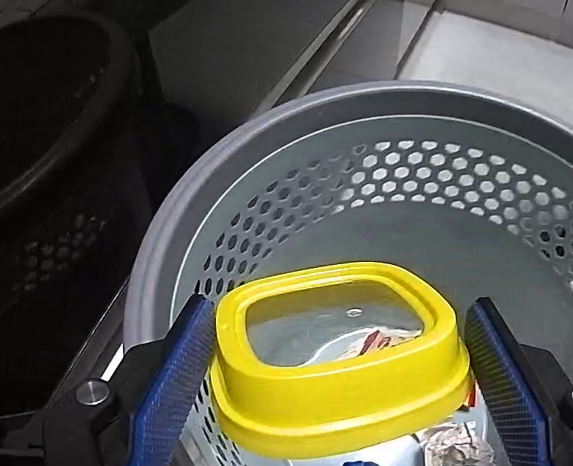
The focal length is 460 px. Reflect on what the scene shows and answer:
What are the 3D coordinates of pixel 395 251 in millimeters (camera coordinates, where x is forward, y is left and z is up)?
(335, -80, -14)

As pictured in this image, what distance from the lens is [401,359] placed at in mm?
96

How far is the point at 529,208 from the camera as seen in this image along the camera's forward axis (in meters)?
0.265

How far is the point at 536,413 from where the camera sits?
7.2 cm

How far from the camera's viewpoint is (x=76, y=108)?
202mm

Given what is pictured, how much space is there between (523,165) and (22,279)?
0.289 m

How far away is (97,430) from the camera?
7.3cm

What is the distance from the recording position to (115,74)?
0.699 feet

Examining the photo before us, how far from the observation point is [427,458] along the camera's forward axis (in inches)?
13.11

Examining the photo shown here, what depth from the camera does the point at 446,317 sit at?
10.6 centimetres

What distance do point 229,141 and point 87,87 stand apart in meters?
0.077

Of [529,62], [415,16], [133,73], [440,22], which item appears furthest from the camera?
[440,22]

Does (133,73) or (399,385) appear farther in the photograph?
(133,73)

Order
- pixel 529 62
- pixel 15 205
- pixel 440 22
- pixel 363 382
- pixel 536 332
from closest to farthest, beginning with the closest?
pixel 363 382, pixel 15 205, pixel 536 332, pixel 529 62, pixel 440 22

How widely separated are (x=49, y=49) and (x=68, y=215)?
9.2cm

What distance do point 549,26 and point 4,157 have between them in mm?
1311

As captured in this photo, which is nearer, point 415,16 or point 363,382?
point 363,382

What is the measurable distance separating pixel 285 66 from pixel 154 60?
6.65 inches

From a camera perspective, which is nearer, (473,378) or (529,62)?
(473,378)

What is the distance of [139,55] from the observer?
221mm

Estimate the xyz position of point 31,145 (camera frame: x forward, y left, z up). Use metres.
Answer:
(0.190, 0.121, 0.037)

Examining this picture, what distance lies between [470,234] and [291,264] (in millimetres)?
128

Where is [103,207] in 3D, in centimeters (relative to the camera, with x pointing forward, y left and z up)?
(24.8, 10.4, 1.3)
